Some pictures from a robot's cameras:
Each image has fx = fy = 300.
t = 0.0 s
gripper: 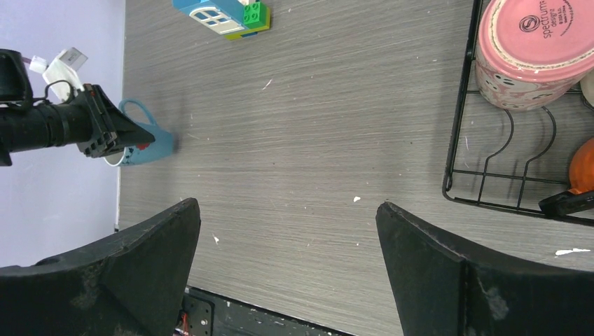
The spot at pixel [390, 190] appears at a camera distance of 401 mm.
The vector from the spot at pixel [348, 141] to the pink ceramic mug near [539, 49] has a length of 244 mm.
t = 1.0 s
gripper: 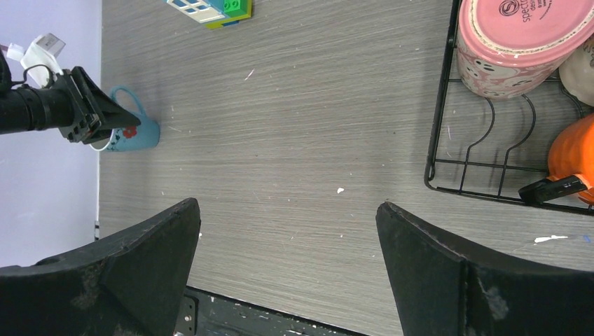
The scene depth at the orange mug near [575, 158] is 227 mm.
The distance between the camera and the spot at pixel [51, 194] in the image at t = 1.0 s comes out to 687 mm.
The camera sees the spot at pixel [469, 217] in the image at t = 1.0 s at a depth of 345 mm.
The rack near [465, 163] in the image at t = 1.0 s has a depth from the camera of 340 mm.
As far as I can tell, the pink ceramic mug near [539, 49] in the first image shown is 213 mm from the camera.
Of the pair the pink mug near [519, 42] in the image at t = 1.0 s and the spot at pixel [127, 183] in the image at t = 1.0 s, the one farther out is the spot at pixel [127, 183] in the image at t = 1.0 s.
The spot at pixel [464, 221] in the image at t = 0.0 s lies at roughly 357 mm from the camera.
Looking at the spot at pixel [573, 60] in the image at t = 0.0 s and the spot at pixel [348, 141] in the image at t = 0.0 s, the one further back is the spot at pixel [348, 141] in the image at t = 0.0 s.
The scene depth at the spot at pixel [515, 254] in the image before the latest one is 331 mm.
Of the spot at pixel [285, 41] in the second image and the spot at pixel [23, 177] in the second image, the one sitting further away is the spot at pixel [23, 177] in the second image.
